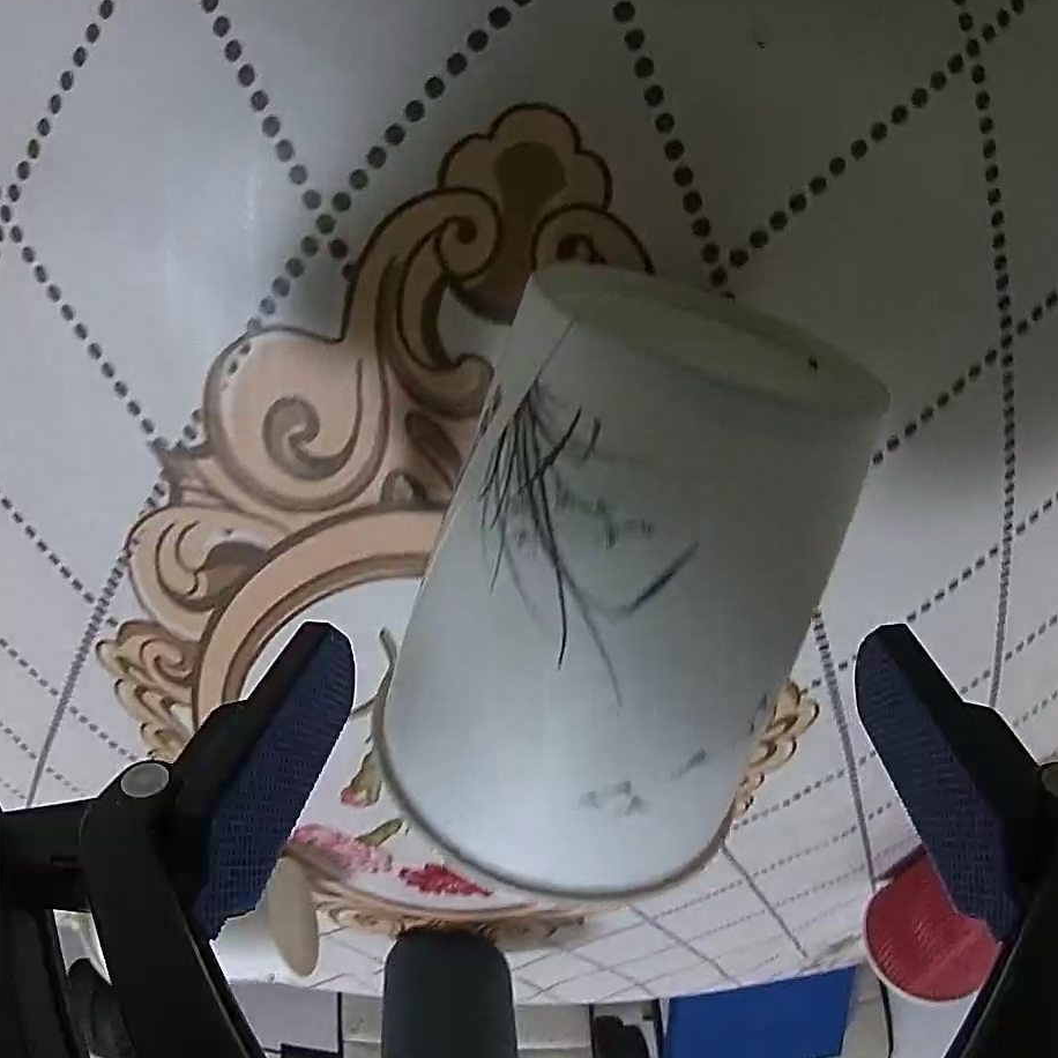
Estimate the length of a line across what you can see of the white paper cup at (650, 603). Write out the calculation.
True span ≈ 5.4 cm
Edges: (439, 533), (797, 653)
Span in the image = √((797 − 439)² + (653 − 533)²) = 378 px
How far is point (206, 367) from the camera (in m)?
0.124
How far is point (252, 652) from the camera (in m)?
0.170
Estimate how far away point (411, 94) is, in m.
0.102
